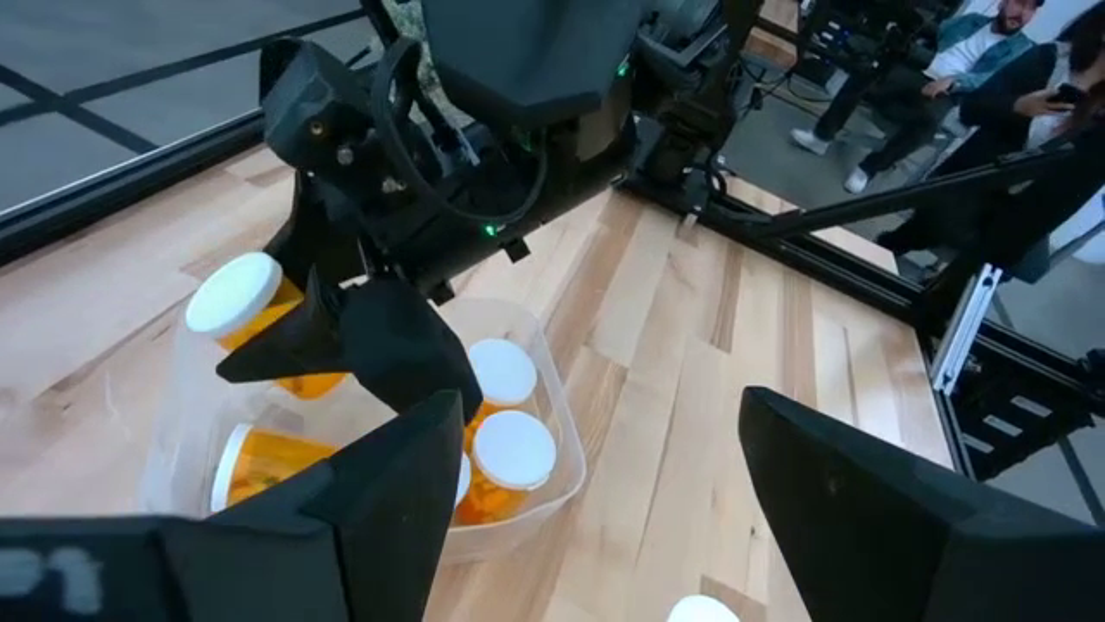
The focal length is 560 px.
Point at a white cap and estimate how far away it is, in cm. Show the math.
Position in the image: (235, 292)
Edge pixels: (197, 332), (271, 257)
Size in the image = sqrt((271 - 197)**2 + (332 - 257)**2) = 105 px
True size ~ 4.4 cm
Depth = focal length * true size / size in the image = 560 * 4.4 / 105 = 23.5 cm
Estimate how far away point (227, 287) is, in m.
0.251
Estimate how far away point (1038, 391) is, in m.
0.686
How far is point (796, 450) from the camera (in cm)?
8.4
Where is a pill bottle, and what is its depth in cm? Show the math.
Position in the image: (511, 443)
Edge pixels: (498, 521), (523, 413)
Size in the image = sqrt((523 - 498)**2 + (521 - 413)**2) = 111 px
True size ~ 5.9 cm
Depth = focal length * true size / size in the image = 560 * 5.9 / 111 = 29.8 cm
